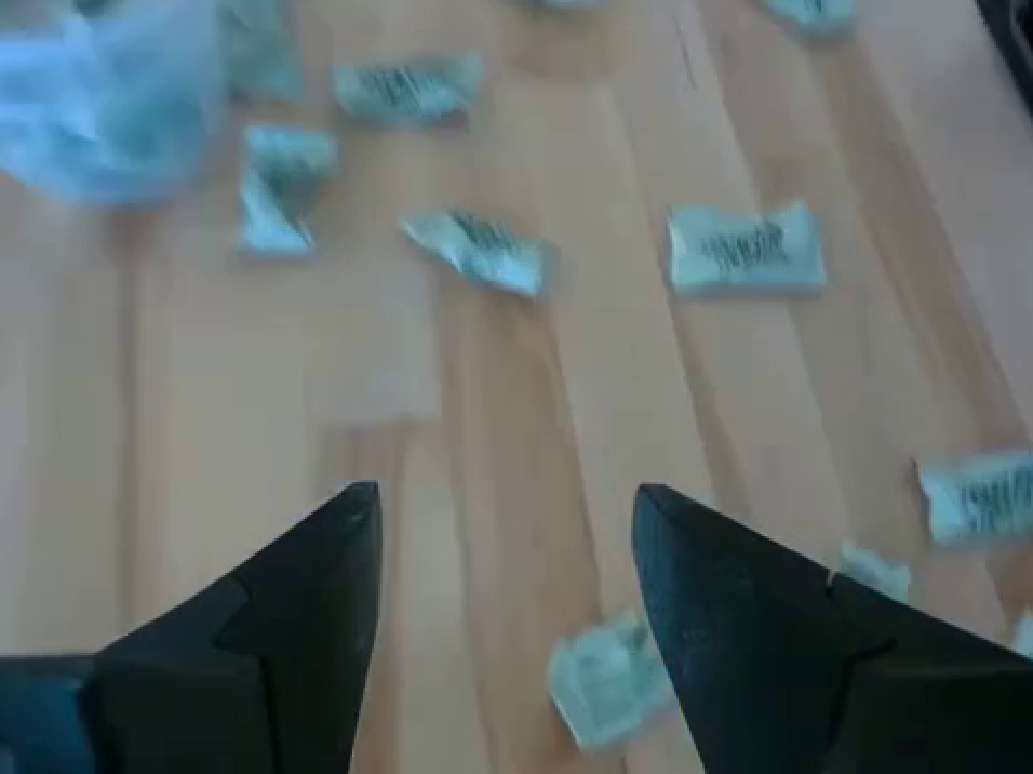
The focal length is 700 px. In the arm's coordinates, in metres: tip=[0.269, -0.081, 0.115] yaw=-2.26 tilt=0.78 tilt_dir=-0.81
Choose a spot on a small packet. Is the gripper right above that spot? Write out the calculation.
Small packet: at (735, 254)
Spot straight below the gripper: (437, 607)
Error right in the image ≈ 0.108 m
Error up in the image ≈ 0.125 m
Image right, in the arm's axes = (cos(yaw), sin(yaw)) = (cos(-2.26), sin(-2.26)) = (-0.636, -0.772)
Image up, in the arm's axes = (-sin(yaw), cos(yaw)) = (0.772, -0.636)
Move = error right × image right + error up × image up = 0.108 × (-0.636, -0.772) + 0.125 × (0.772, -0.636) = (0.028, -0.163) m
Target = tip + move = (0.269, -0.081) + (0.028, -0.163) = (0.297, -0.244) m
Distance to move = √(0.028² + (-0.163)²) = 0.165 m
Lined up (within 0.02 m)? 0.165 ≥ 0.02, so no
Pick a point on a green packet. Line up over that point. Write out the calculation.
Green packet: at (1010, 494)
Spot straight below the gripper: (437, 607)
Error right in the image ≈ 0.194 m
Error up in the image ≈ 0.038 m
Image right, in the arm's axes = (cos(yaw), sin(yaw)) = (cos(-2.26), sin(-2.26)) = (-0.636, -0.772)
Image up, in the arm's axes = (-sin(yaw), cos(yaw)) = (0.772, -0.636)
Move = error right × image right + error up × image up = 0.194 × (-0.636, -0.772) + 0.038 × (0.772, -0.636) = (-0.094, -0.174) m
Target = tip + move = (0.269, -0.081) + (-0.094, -0.174) = (0.175, -0.255) m
Distance to move = √((-0.094)² + (-0.174)²) = 0.198 m
Lined up to begin with (within 0.02 m)? 0.198 ≥ 0.02, so no
